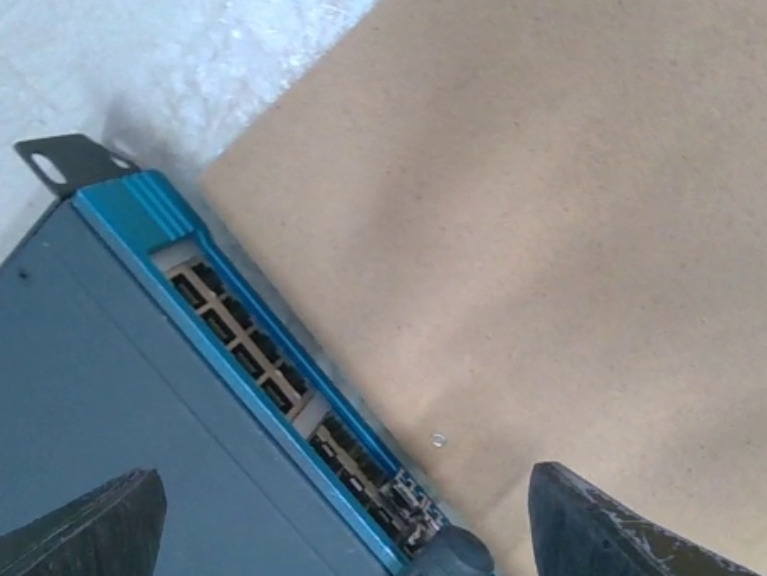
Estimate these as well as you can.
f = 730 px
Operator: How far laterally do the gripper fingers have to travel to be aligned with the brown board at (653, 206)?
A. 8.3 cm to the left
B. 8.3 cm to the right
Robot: B.
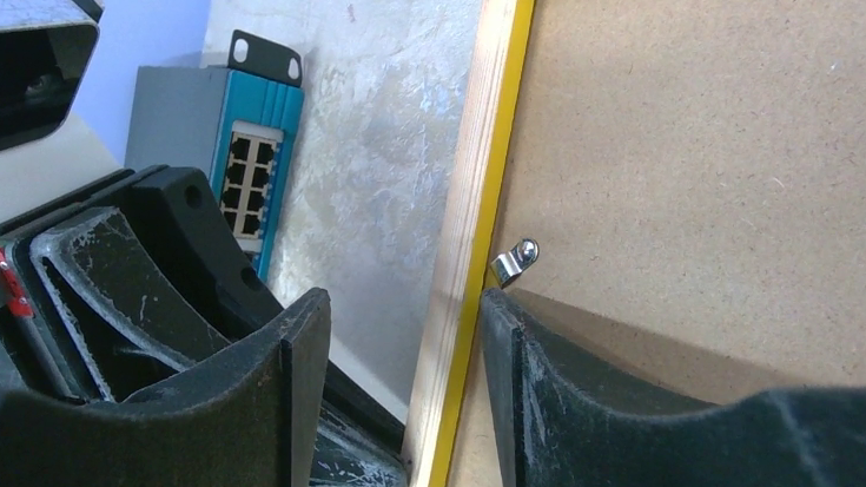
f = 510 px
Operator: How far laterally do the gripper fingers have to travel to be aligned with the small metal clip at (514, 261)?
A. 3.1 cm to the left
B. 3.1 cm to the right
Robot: B.
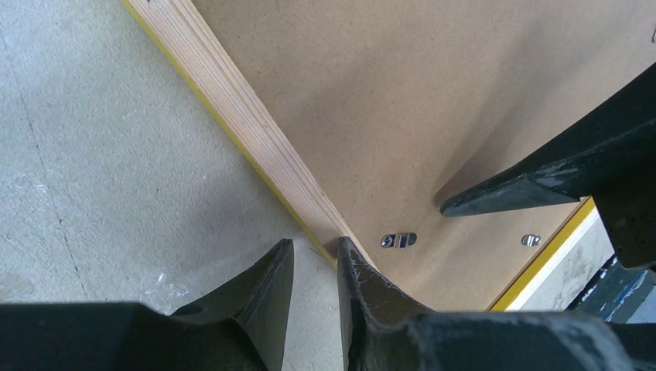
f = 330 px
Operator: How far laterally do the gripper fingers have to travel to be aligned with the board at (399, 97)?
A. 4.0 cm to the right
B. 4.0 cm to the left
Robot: A.
